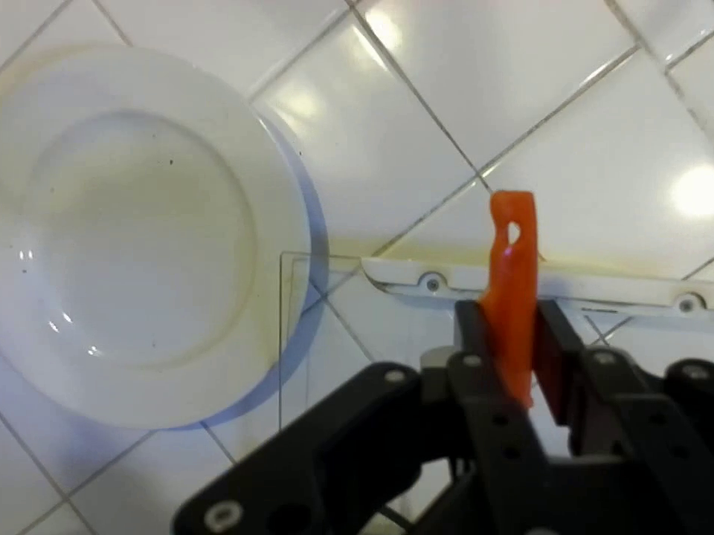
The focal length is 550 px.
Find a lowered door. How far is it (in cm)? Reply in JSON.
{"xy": [681, 346], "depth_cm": 29.4}
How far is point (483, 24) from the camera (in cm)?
28.6
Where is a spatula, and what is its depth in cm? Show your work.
Pixel: (517, 256)
Opposite edges: (480, 297), (536, 300)
Span in pixels = √((536 − 480)² + (300 − 297)²) = 56 px
Actual span ≈ 1.7 cm
Distance from the camera = focal length × actual span ÷ span in pixels = 550 × 1.7 ÷ 56 = 16.7 cm
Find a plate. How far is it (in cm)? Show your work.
Pixel: (140, 244)
Opposite edges: (76, 411), (177, 58)
Span in pixels = √((177 − 76)² + (411 − 58)²) = 367 px
Actual span ≈ 21.2 cm
Distance from the camera = focal length × actual span ÷ span in pixels = 550 × 21.2 ÷ 367 = 31.8 cm
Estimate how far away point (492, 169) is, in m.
0.30
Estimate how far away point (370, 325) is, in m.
0.32
